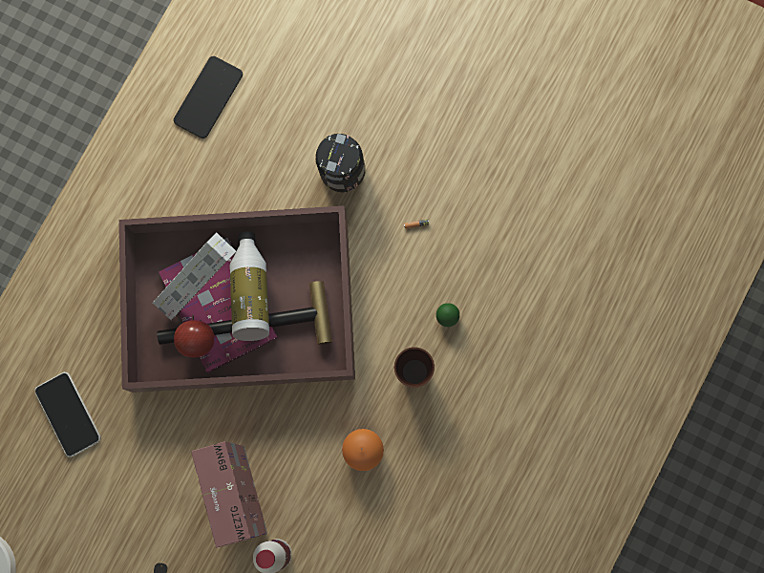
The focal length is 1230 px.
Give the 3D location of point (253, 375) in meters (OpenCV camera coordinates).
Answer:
(-0.221, 0.154, 2.121)

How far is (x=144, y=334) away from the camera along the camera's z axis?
87.12 inches

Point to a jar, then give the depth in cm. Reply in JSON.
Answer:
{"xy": [340, 162], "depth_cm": 214.1}

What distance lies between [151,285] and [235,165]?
267 mm

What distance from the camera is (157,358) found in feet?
7.234

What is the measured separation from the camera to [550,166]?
7.343ft

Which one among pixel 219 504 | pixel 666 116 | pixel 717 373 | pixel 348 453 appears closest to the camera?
pixel 219 504

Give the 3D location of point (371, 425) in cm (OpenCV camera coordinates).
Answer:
(-1.8, 24.5, 217.3)

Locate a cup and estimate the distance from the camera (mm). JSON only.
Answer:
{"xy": [413, 367], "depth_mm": 2183}

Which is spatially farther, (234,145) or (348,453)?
(234,145)

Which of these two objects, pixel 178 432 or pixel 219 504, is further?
pixel 178 432

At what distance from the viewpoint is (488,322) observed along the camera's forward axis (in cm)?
219.6

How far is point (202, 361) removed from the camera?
7.162 feet

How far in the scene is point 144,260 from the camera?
2.236 meters

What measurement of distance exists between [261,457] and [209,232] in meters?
0.419

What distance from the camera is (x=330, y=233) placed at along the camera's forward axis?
2.230 m

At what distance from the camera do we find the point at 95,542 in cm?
215.8

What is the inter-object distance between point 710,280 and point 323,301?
692 mm

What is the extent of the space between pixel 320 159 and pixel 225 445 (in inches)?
20.74
